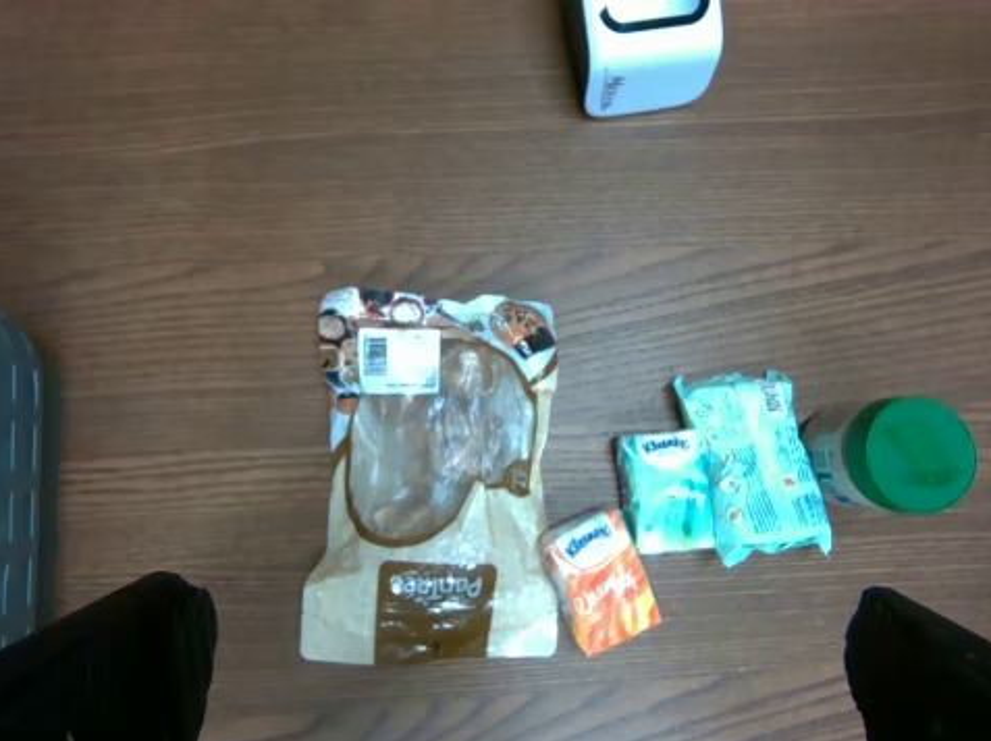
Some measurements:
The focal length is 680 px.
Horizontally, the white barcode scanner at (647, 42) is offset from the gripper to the right.
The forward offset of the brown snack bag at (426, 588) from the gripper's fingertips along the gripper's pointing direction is 231 millimetres.
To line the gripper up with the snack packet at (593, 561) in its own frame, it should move 38 millimetres right and 204 millimetres down.
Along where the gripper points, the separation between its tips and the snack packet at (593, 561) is 241 millimetres.
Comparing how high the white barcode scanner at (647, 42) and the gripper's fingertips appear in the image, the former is higher.
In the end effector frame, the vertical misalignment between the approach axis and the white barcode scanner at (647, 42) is 75 millimetres up.
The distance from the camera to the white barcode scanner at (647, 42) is 420 millimetres.
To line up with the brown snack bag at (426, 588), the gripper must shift left.
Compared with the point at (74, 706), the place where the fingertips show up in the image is higher.
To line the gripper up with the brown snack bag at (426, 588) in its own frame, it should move 60 millimetres left and 215 millimetres down.
